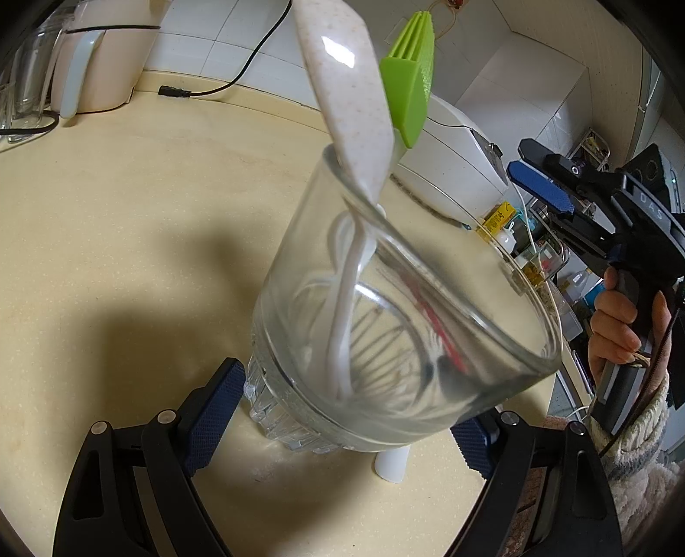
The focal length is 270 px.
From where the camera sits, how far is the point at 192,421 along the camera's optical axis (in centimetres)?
6.2

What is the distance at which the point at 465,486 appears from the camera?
0.124 meters

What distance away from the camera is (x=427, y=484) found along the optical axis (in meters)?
0.117

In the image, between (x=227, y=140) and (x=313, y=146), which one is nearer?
(x=227, y=140)

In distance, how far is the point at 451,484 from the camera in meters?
0.121

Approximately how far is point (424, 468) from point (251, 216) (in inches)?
8.89

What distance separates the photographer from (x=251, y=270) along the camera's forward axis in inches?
6.70

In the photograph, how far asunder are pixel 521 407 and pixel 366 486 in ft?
0.747

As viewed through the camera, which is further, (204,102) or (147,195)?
(204,102)

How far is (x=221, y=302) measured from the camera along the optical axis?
14.1cm

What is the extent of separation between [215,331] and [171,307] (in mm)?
28

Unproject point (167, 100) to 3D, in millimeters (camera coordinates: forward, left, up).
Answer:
(303, 295, 309)

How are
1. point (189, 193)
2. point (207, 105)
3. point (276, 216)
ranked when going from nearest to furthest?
point (189, 193)
point (276, 216)
point (207, 105)

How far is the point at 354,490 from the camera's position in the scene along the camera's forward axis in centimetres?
9.9

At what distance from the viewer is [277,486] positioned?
3.41 inches

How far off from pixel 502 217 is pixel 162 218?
767mm

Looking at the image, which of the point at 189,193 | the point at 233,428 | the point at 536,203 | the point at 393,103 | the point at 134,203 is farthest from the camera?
the point at 536,203

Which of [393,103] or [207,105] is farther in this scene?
[207,105]

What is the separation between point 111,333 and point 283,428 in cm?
9.5

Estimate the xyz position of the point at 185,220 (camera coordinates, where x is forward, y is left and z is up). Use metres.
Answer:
(0.169, 0.116, 0.044)

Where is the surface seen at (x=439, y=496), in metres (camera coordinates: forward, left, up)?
(0.112, -0.060, -0.130)

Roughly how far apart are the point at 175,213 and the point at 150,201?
2.6 cm

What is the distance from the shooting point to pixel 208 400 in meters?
0.074
